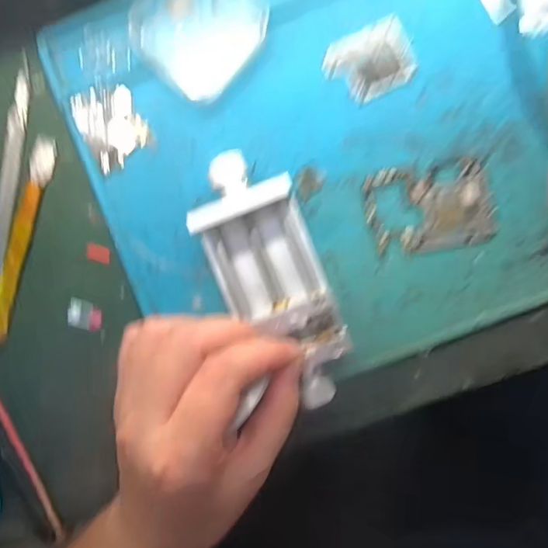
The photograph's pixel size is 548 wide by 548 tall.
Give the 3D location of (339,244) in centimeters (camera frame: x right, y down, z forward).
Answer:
(3.8, -1.7, 29.3)

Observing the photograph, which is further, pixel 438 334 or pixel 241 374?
pixel 438 334

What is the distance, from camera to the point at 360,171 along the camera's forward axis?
0.953ft

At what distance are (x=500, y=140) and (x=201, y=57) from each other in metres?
0.18

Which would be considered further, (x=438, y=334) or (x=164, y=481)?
(x=438, y=334)

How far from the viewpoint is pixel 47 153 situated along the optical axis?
302 mm

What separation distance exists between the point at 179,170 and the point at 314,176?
79 mm

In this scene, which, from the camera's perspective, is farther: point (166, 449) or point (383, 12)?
point (383, 12)

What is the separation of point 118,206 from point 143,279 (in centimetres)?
4.5

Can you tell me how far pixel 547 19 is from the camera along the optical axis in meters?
0.28

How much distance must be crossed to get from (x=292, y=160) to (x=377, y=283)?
8.7 centimetres

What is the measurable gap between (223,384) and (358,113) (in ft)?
0.57

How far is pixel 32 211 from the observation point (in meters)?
0.30

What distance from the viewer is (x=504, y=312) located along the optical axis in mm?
289

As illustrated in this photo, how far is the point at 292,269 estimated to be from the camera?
0.28 metres

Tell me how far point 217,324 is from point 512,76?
8.45 inches

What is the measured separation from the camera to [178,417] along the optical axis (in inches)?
8.39

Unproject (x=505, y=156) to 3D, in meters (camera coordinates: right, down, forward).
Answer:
(0.131, -0.066, 0.285)

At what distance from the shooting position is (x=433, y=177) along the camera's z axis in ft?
0.94

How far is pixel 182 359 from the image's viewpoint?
22.3cm

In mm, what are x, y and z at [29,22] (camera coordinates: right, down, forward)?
(-137, -140, 282)
